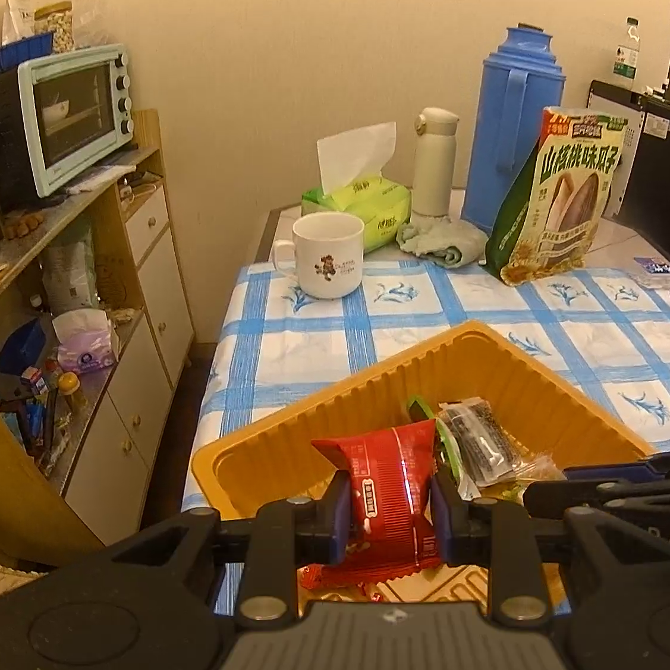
Operator: Would the cloth located at x=450, y=242 get closer to the centre if the camera's view shifted right?
Robot: yes
Operator: Would a stick that only spans the distance from the camera to the white mug be long enough to touch the red snack packet located at x=390, y=465 from the camera?
Robot: yes
Operator: If detections are sorted by top-left-origin y in ascending order, which comes first, the white mug or the red snack packet located at x=390, y=465?
Robot: the white mug
Operator: If you rotated this photo by 180 degrees, would the white flask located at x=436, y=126 be the higher of the two, compared with the red snack packet located at x=390, y=465?
Robot: no
Operator: If the red snack packet located at x=390, y=465 were moved to exactly where the white mug is, would it look bigger in the photo?
Robot: no
